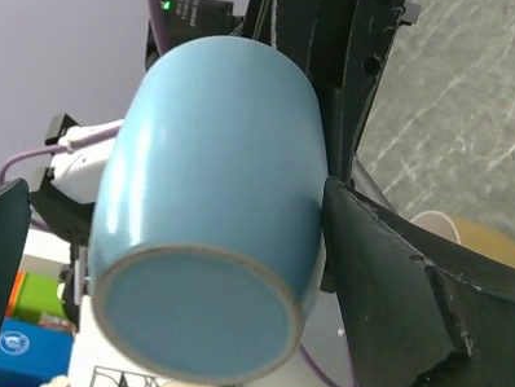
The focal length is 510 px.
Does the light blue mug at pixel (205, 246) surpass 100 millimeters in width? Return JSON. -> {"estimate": false}
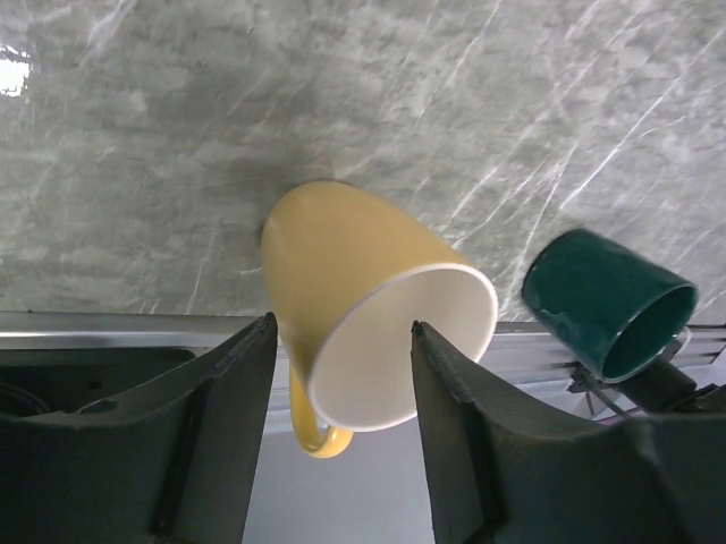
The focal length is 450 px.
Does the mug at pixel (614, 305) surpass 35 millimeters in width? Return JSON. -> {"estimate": true}
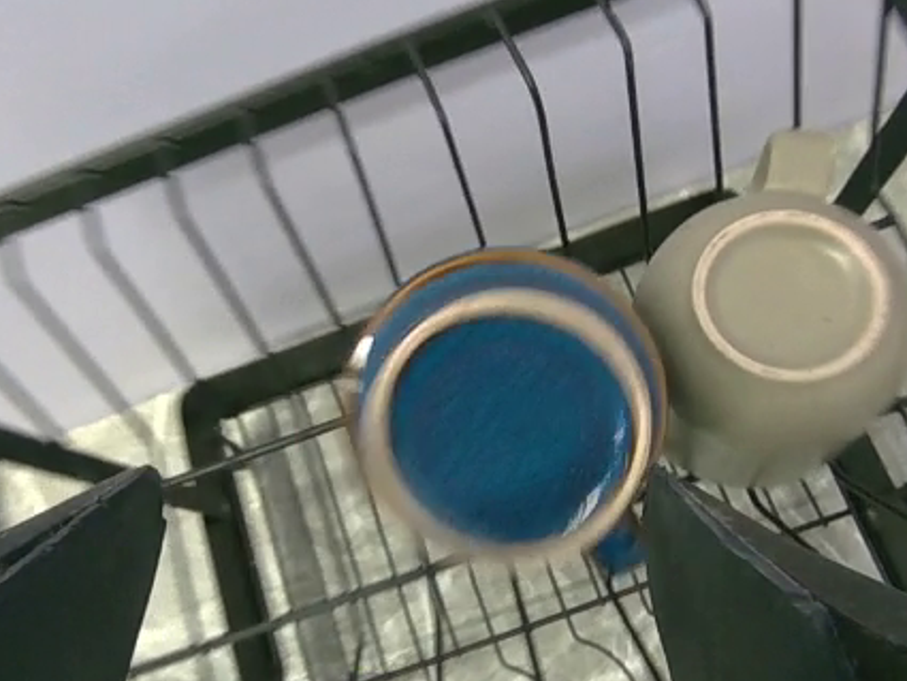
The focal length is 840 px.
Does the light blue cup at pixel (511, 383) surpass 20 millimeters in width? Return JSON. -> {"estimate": true}
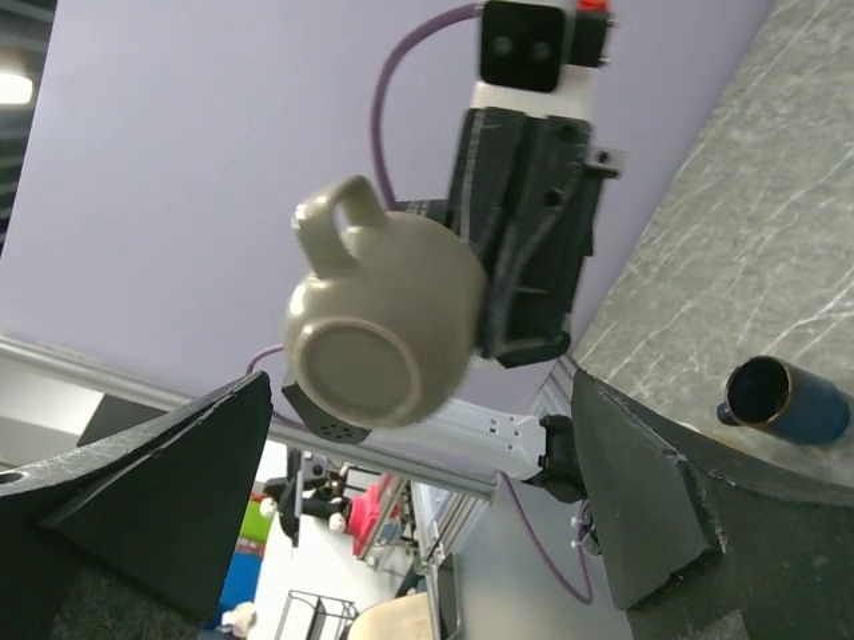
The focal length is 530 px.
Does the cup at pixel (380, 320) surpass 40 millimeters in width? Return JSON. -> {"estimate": true}
